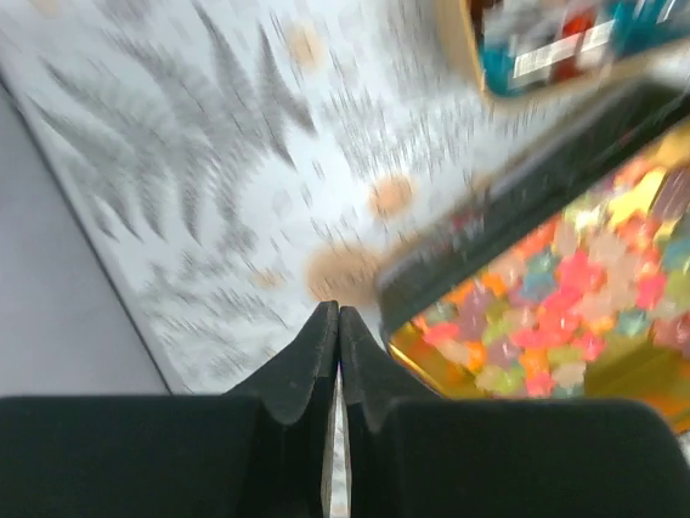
Weighing the spot at pixel (x=615, y=360) against the spot at pixel (x=4, y=12) for camera distance, the nearer is the spot at pixel (x=4, y=12).
Of the spot at pixel (x=459, y=259) and the spot at pixel (x=535, y=34), the one in front from the camera's view is the spot at pixel (x=535, y=34).
The spot at pixel (x=74, y=327) appears at a camera distance of 27cm.
